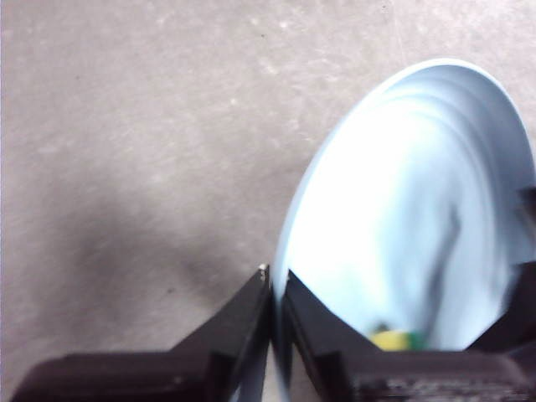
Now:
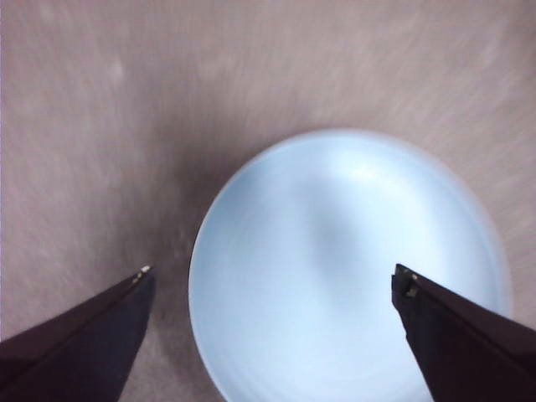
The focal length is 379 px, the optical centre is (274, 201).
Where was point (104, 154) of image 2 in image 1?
out of view
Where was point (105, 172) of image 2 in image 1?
out of view
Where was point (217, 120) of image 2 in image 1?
[54, 196]
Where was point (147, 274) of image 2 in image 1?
on the gripper
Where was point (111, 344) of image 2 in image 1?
on the gripper
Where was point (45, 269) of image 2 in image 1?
out of view
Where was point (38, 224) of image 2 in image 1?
out of view
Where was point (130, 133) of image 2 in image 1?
out of view
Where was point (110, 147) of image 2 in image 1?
out of view
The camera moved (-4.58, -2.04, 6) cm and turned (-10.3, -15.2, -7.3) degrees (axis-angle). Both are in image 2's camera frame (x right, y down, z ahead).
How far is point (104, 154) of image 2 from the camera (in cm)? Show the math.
Match in image 1: out of view, so can't triangulate
Estimated depth ≈ 27.4 cm
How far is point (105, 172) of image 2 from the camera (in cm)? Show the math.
Match in image 1: out of view, so can't triangulate
Estimated depth ≈ 27.0 cm
